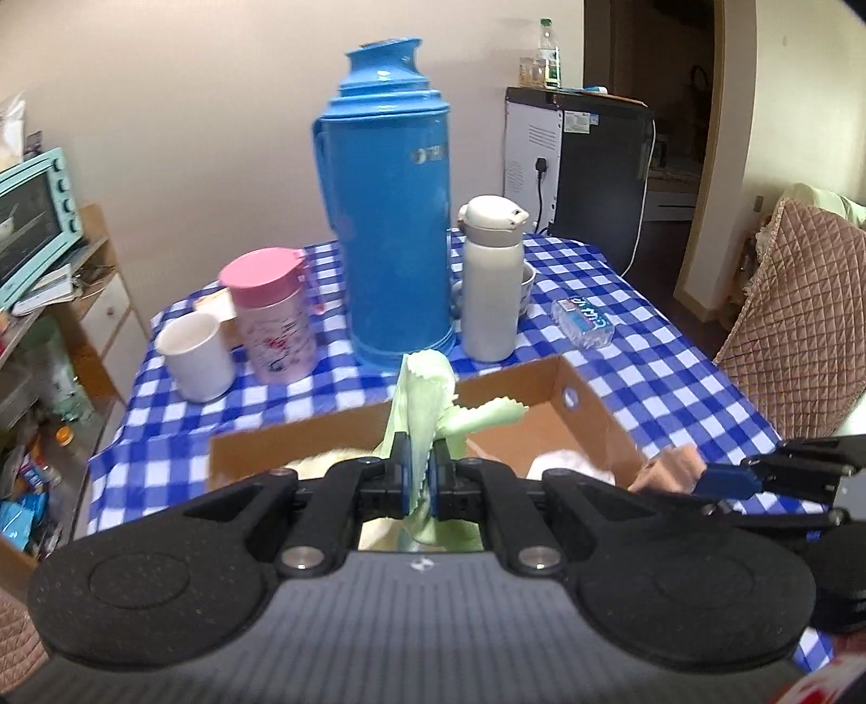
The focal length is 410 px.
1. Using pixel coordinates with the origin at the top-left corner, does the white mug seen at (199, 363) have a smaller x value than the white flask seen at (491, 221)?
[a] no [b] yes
b
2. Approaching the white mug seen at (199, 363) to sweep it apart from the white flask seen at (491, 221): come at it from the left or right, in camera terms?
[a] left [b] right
b
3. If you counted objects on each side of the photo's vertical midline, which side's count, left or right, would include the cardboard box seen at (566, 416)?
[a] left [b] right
b
